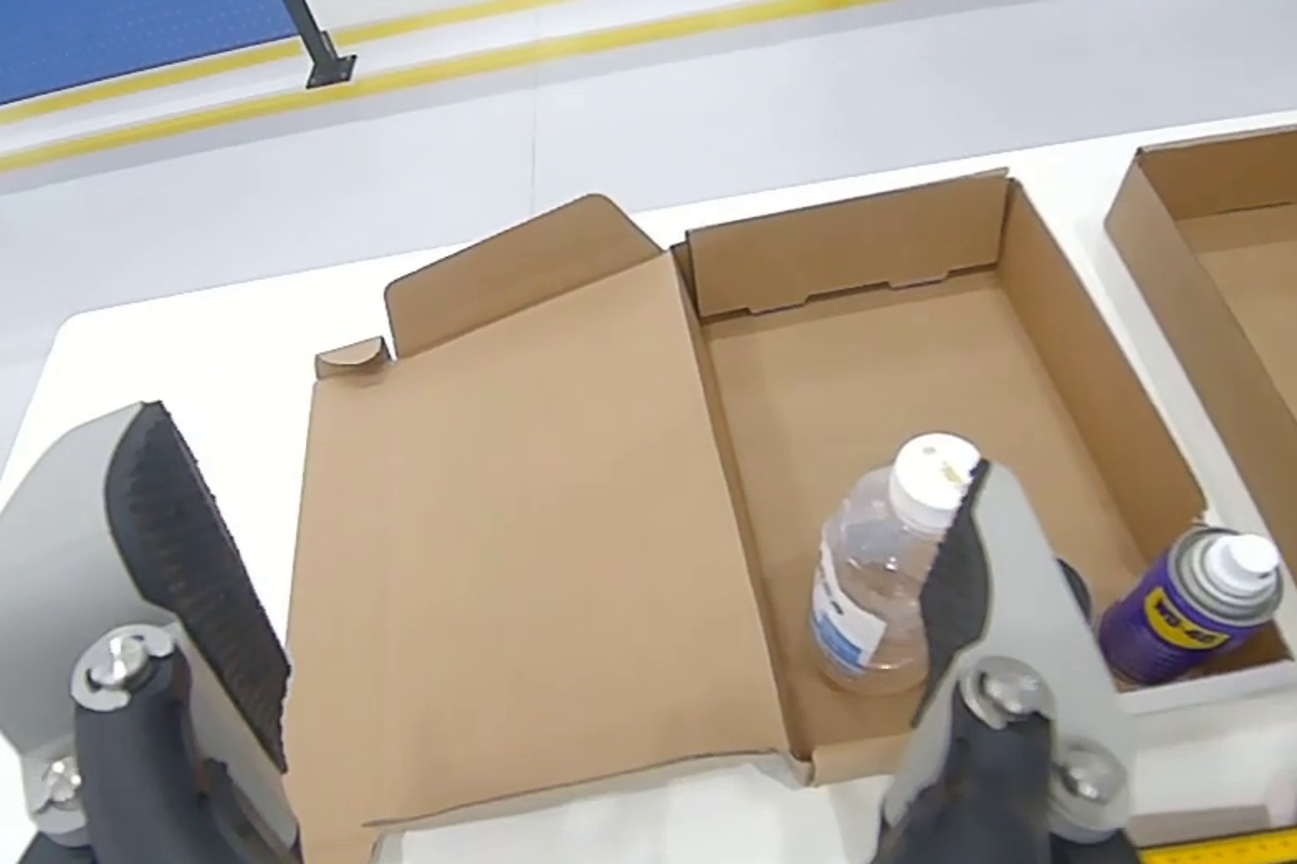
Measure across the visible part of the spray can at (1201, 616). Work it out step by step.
True span ≈ 4.7 cm
Opposite edges: (1153, 563), (1233, 652)
Span in pixels = sqrt((1233 - 1153)^2 + (652 - 563)^2) = 120 px
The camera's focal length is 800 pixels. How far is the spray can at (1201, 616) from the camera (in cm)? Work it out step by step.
Depth = focal length * true span / span in pixels = 800 * 4.7 / 120 = 31.3 cm
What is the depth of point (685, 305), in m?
0.477
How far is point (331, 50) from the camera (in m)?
2.320
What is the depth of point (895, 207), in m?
0.494
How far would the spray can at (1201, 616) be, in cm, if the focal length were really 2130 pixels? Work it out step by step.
Depth = focal length * true span / span in pixels = 2130 * 4.7 / 120 = 83.4 cm
